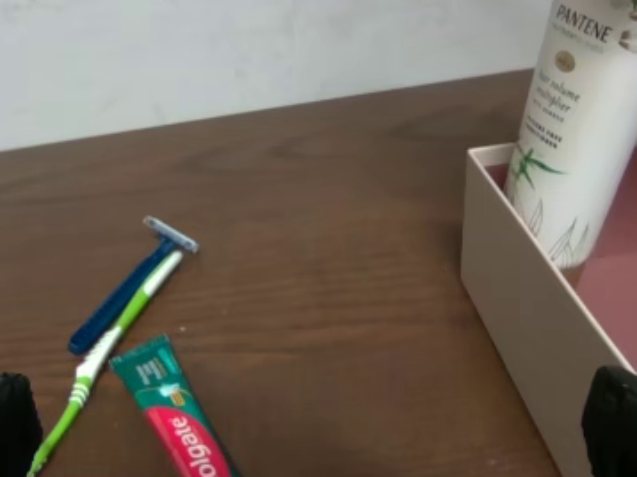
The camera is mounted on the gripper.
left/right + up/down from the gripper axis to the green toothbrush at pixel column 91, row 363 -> left: 11.4 cm and down: 15.4 cm
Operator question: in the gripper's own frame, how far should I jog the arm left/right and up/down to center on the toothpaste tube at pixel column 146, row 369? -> left: 8.1 cm and down: 15.1 cm
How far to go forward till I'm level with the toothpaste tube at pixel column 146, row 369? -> 16.9 cm
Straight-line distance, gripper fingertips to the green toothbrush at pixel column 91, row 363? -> 26.1 cm
